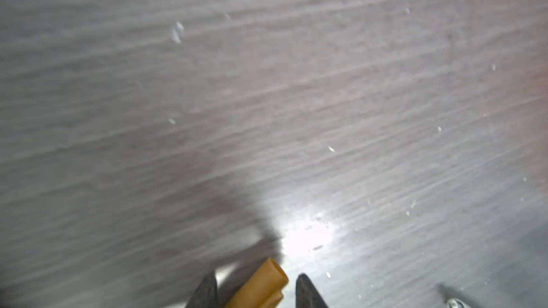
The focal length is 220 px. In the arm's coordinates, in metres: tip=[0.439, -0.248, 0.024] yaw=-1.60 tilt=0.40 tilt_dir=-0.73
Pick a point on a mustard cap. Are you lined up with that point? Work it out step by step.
Mustard cap: at (255, 303)
Where the gripper would land: (250, 286)
Error right in the image ≈ 0.001 m
Error up in the image ≈ -0.005 m
Image right, in the arm's axes = (cos(yaw), sin(yaw)) = (cos(-1.60), sin(-1.60)) = (-0.029, -1.000)
Image up, in the arm's axes = (-sin(yaw), cos(yaw)) = (1.000, -0.029)
Move = error right × image right + error up × image up = 0.001 × (-0.029, -1.000) + (-0.005) × (1.000, -0.029) = (-0.005, -0.001) m
Goal = tip + move = (0.439, -0.248) + (-0.005, -0.001) = (0.434, -0.249) m
Distance to move = √((-0.005)² + (-0.001)²) = 0.005 m
Lined up (within 0.02 m)? 0.005 < 0.02, so yes
